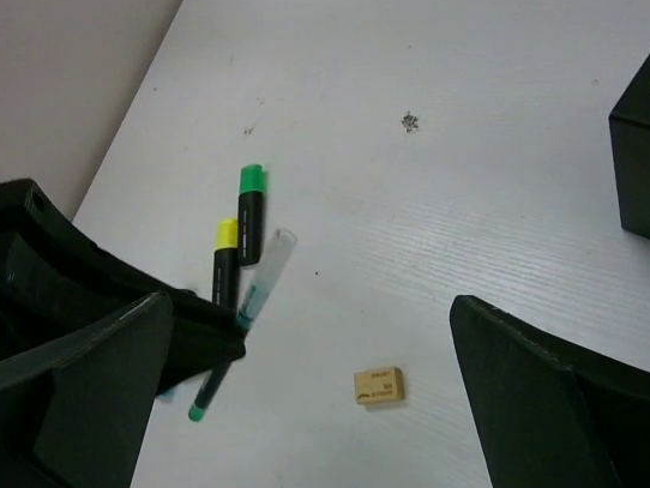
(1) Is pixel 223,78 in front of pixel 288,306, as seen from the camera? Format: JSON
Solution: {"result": false}
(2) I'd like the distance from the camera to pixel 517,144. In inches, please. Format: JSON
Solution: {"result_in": 13.8}
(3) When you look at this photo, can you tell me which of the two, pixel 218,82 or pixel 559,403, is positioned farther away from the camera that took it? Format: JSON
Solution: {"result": "pixel 218,82"}
